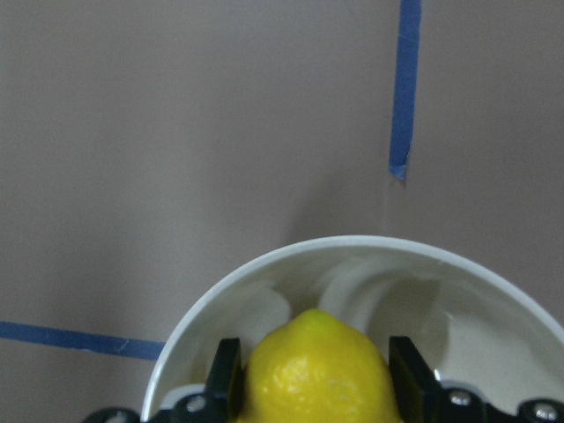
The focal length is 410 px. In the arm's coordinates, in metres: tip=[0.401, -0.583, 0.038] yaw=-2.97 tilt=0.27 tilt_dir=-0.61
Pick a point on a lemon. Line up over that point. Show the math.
Lemon: at (315, 370)
Going straight down, the gripper lands at: (313, 359)
Error right in the picture ≈ 0.005 m
Error up in the picture ≈ 0.005 m, ignoring height (the point only appears below the landing spot because of the viewpoint)
Picture right, in the arm's axes = (cos(yaw), sin(yaw)) = (cos(-2.97), sin(-2.97)) = (-0.985, -0.171)
Picture up, in the arm's axes = (-sin(yaw), cos(yaw)) = (0.171, -0.985)
Move = error right · picture right + error up · picture up = 0.005 · (-0.985, -0.171) + 0.005 · (0.171, -0.985) = (-0.004, -0.006) m
Goal = tip + move = (0.401, -0.583) + (-0.004, -0.006) = (0.397, -0.589) m
Length of the move = √((-0.004)² + (-0.006)²) = 0.007 m
Lined up already (within 0.02 m)? 0.007 < 0.02, so yes
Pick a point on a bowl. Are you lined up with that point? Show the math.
Bowl: at (482, 334)
Going straight down, the gripper lands at: (313, 359)
Error right in the picture ≈ 0.071 m
Error up in the picture ≈ 0.002 m
Picture right, in the arm's axes = (cos(yaw), sin(yaw)) = (cos(-2.97), sin(-2.97)) = (-0.985, -0.171)
Picture up, in the arm's axes = (-sin(yaw), cos(yaw)) = (0.171, -0.985)
Move = error right · picture right + error up · picture up = 0.071 · (-0.985, -0.171) + 0.002 · (0.171, -0.985) = (-0.070, -0.014) m
Goal = tip + move = (0.401, -0.583) + (-0.070, -0.014) = (0.331, -0.597) m
Length of the move = √((-0.070)² + (-0.014)²) = 0.071 m
Lined up (within 0.02 m)? 0.071 ≥ 0.02, so no
